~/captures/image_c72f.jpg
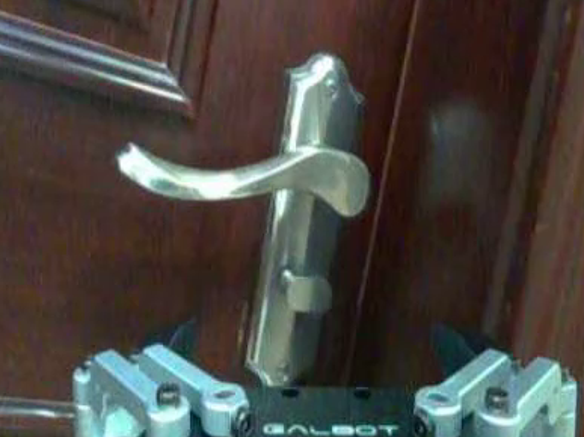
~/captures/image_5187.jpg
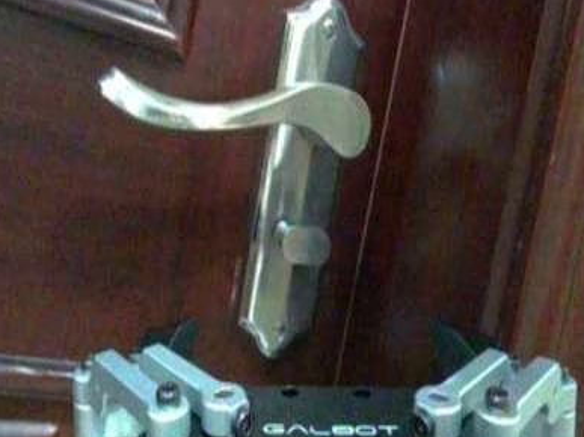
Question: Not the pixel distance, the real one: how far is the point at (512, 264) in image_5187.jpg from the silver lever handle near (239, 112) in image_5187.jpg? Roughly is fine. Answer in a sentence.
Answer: In the real scene, the point at (512, 264) in image_5187.jpg and the silver lever handle near (239, 112) in image_5187.jpg are separated by 5 in, point to point.

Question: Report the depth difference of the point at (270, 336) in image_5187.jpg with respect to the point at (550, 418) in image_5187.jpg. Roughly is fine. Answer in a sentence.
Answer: The camera's distance to the point at (270, 336) in image_5187.jpg is greater than its distance to the point at (550, 418) in image_5187.jpg by 4 in.

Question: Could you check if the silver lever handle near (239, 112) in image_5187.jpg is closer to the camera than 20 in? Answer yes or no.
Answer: yes

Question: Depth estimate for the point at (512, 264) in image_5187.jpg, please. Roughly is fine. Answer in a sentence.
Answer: In camera coordinates, the point at (512, 264) in image_5187.jpg has a depth of 8 in.

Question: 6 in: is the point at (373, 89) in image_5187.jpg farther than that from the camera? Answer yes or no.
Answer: yes

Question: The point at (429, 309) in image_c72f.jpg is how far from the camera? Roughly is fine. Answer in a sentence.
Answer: From where the picture was taken, the point at (429, 309) in image_c72f.jpg is about 10 in away.

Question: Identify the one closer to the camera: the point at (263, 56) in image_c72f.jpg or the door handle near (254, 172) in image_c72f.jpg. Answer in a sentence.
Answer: Of the two, the point at (263, 56) in image_c72f.jpg and the door handle near (254, 172) in image_c72f.jpg, the one nearest the camera is the door handle near (254, 172) in image_c72f.jpg.

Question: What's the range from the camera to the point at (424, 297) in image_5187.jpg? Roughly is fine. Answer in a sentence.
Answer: From the lens, the point at (424, 297) in image_5187.jpg is about 10 in away.

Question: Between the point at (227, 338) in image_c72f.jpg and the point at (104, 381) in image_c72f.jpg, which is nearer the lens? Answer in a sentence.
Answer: For the point at (104, 381) in image_c72f.jpg versus the point at (227, 338) in image_c72f.jpg, closer to the camera is the point at (104, 381) in image_c72f.jpg.

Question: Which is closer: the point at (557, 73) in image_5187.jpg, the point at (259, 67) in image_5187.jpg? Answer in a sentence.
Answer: Between the point at (557, 73) in image_5187.jpg and the point at (259, 67) in image_5187.jpg, the one more in the foreground is the point at (557, 73) in image_5187.jpg.

